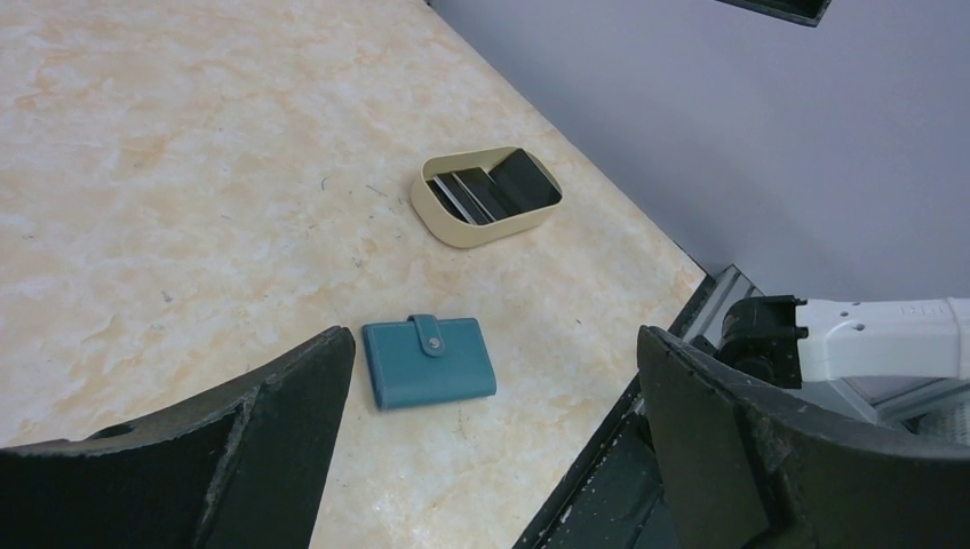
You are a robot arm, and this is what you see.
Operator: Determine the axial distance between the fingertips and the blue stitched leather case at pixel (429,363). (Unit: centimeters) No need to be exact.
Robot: 13
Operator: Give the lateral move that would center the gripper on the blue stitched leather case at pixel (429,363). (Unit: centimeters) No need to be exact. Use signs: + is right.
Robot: -5
